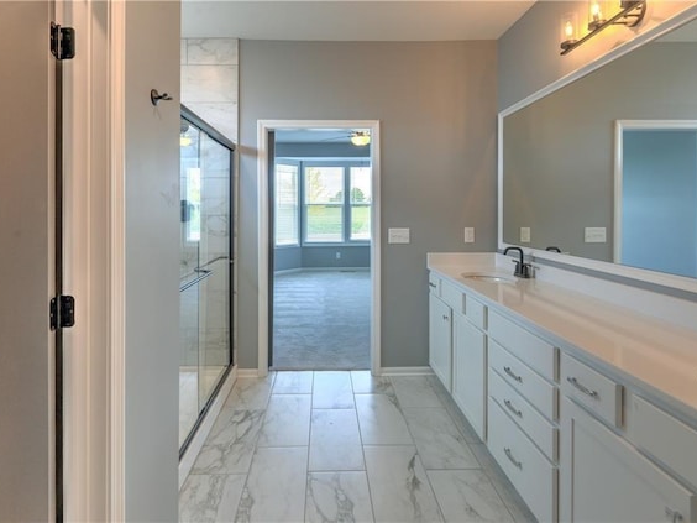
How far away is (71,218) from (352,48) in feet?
9.62

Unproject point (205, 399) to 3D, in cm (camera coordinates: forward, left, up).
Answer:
(276, 91, -88)

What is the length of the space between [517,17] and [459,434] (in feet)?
9.42

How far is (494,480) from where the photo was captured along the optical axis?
6.99ft

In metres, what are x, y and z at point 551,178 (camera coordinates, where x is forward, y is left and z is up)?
(2.68, -1.28, 0.52)

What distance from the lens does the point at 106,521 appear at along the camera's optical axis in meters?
1.17

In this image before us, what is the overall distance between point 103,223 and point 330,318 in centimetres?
473

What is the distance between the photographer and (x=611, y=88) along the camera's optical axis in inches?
81.4

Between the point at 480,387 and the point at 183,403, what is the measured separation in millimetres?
1613

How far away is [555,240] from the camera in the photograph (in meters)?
2.59

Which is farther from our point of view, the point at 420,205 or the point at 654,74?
the point at 420,205

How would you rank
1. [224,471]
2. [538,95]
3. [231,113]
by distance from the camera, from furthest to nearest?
[231,113]
[538,95]
[224,471]

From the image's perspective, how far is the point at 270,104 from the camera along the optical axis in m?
3.48

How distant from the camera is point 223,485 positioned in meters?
2.10

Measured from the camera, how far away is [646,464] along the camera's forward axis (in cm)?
109

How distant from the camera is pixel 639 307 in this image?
1834 millimetres

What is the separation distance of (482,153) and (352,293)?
461 centimetres

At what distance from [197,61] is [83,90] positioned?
2644mm

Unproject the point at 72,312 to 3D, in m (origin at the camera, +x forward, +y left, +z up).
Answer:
(1.12, 0.71, -0.13)

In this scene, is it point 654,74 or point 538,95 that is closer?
point 654,74

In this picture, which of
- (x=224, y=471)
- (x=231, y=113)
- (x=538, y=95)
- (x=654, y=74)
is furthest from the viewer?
(x=231, y=113)

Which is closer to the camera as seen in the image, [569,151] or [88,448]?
[88,448]

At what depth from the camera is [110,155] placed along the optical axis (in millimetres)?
1152
